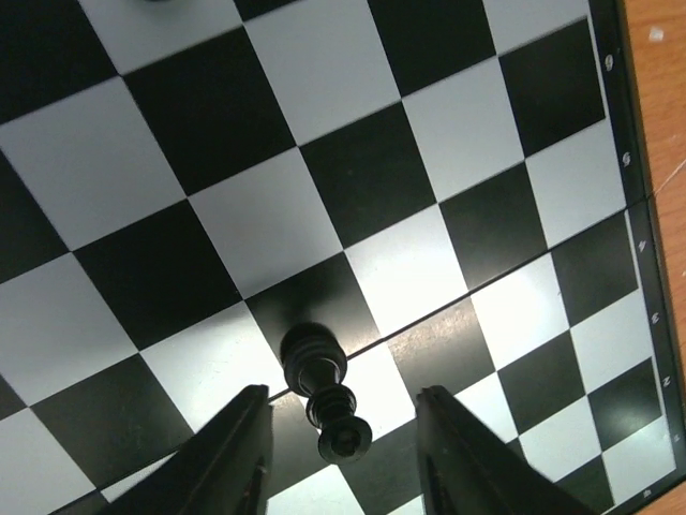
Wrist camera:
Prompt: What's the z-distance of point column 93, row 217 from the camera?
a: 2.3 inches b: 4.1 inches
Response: b

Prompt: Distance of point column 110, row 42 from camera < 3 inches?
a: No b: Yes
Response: a

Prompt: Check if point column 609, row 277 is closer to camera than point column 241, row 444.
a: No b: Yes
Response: a

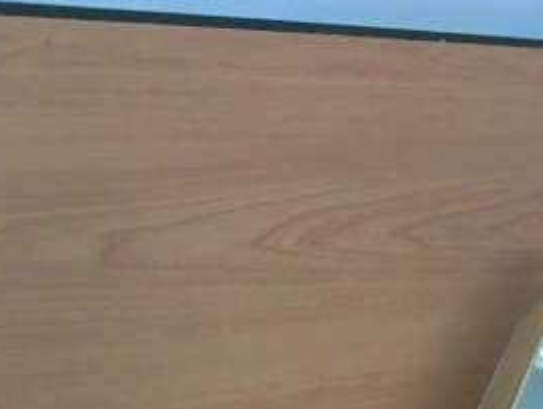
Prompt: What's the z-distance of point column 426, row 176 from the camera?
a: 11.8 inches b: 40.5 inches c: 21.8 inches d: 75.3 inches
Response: c

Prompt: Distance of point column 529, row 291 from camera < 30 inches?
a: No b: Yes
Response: b

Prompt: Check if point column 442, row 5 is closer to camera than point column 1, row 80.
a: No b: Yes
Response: a

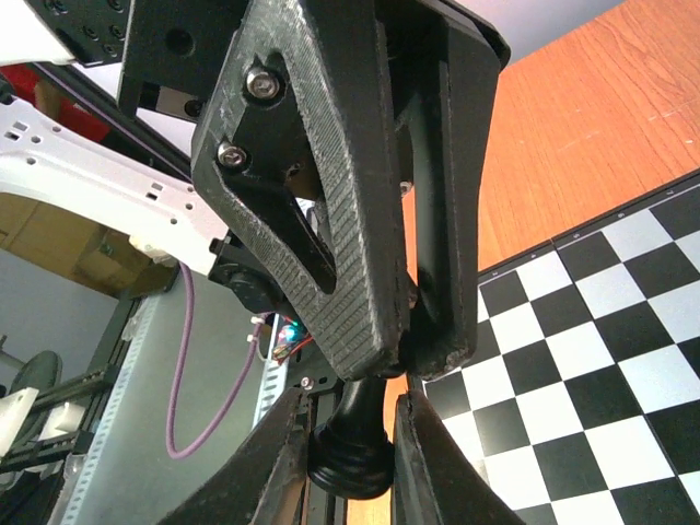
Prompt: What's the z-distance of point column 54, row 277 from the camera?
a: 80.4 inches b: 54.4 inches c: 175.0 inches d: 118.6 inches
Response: d

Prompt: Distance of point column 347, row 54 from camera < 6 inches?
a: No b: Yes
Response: b

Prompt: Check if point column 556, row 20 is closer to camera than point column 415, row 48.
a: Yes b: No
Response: b

